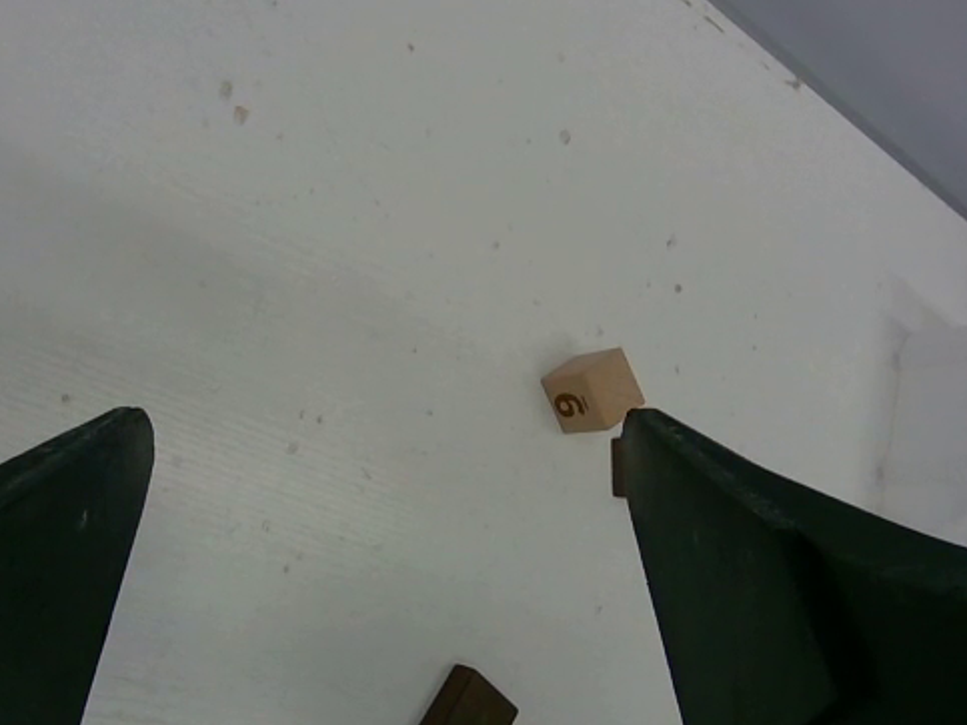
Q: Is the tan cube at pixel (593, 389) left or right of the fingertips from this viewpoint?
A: right
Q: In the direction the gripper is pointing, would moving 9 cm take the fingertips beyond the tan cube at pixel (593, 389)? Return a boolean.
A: False
